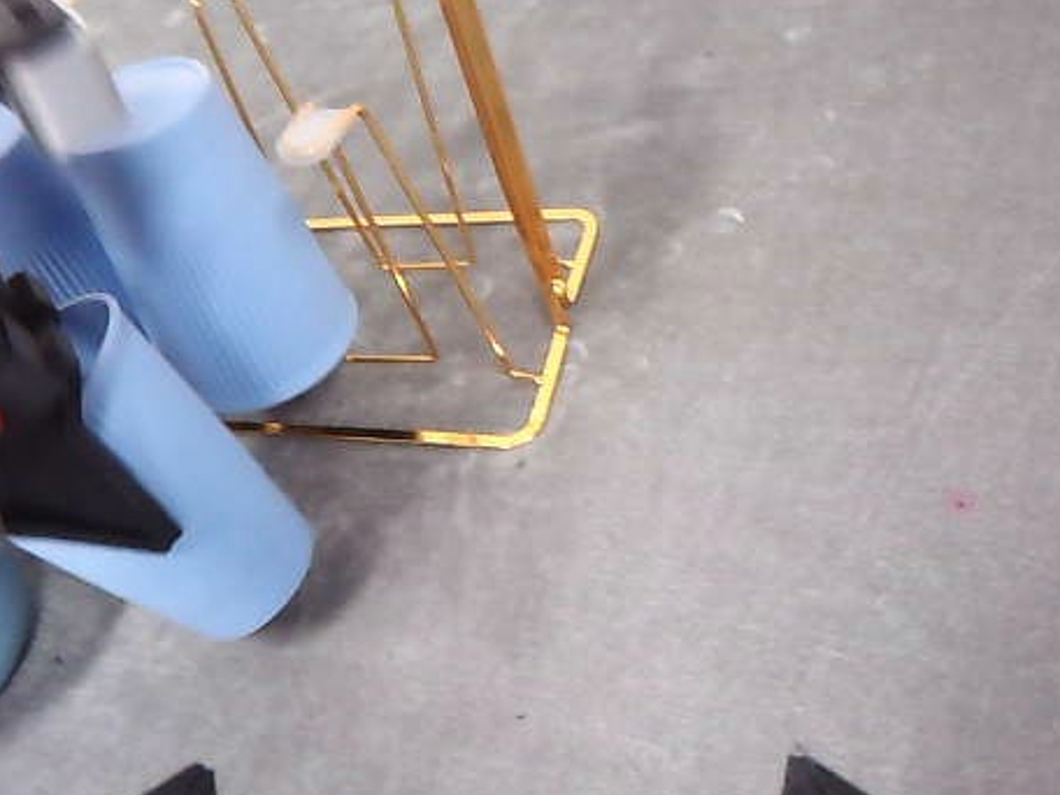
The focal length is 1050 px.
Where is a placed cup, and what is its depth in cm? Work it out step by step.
Location: (240, 298)
Endpoints: (130, 124), (298, 392)
Size in the image = √((298 - 130)² + (392 - 124)²) = 316 px
Actual size ≈ 11.1 cm
Distance = focal length × actual size / size in the image = 1050 × 11.1 / 316 = 36.9 cm
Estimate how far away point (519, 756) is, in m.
0.348
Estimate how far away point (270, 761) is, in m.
0.377
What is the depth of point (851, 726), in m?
0.321
